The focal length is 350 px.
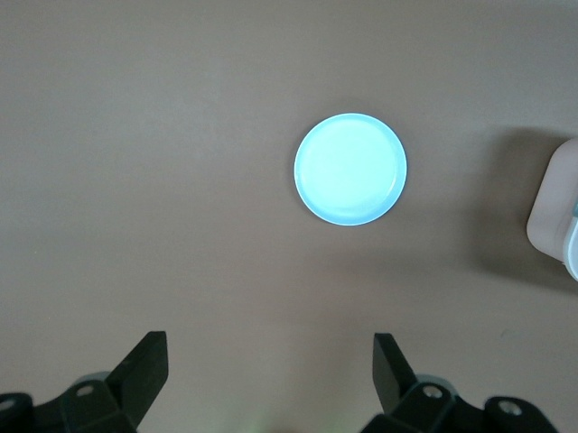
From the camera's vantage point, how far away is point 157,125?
0.604 meters

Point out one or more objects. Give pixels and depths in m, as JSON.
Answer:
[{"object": "blue plate", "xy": [350, 169], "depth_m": 0.590}]

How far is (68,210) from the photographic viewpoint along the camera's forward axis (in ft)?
2.095

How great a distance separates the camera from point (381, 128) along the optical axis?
57.0 cm

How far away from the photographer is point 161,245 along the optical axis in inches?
25.21

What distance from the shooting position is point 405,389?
0.373ft

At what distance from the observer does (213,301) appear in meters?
0.653

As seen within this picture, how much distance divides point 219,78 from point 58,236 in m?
0.420

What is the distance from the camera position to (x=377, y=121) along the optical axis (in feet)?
1.856

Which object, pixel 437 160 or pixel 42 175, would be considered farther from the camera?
pixel 42 175

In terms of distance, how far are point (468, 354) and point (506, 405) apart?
2.100 ft

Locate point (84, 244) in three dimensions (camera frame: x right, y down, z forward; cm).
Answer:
(-38.7, 4.4, 64.8)

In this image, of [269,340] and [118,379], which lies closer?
[118,379]

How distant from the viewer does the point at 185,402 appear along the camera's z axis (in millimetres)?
693

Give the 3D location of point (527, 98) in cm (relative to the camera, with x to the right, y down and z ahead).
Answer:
(38.3, -19.8, 56.3)

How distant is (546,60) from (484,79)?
0.320 feet

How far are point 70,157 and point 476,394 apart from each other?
86.7 centimetres

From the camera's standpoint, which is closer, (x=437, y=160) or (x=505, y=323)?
(x=437, y=160)
